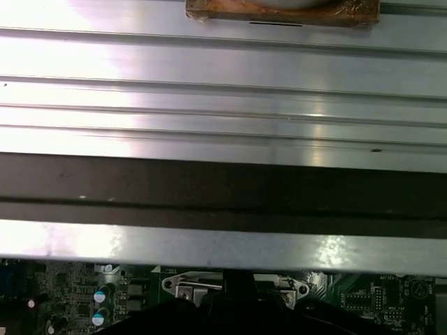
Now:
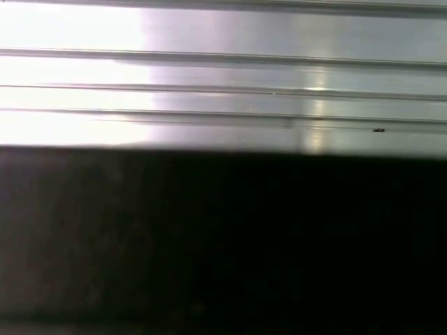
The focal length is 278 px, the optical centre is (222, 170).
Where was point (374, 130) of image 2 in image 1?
[371, 150]
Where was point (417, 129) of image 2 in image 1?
[408, 150]
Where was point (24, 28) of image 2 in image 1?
[86, 63]
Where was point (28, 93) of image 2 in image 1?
[86, 115]
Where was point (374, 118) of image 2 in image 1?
[372, 141]
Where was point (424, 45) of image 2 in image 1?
[412, 81]
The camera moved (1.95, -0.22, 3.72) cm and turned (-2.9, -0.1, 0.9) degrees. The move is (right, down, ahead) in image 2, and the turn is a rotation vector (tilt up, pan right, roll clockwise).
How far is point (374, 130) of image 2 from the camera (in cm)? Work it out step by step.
Match in image 1: (371, 150)
Lens distortion: small
Corrected for the turn = (371, 150) rotated by (2.9, 0.1, -0.9) degrees = (372, 133)
Shift in y = 133 - 130 = 3 px, too small to triangulate
Depth by eye ≈ 19.0 cm
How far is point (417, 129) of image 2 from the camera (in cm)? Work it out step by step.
Match in image 1: (408, 150)
Lens distortion: small
Corrected for the turn = (408, 150) rotated by (2.9, 0.1, -0.9) degrees = (409, 133)
Shift in x = 409 - 417 = -8 px, too small to triangulate
Depth by eye ≈ 19.2 cm
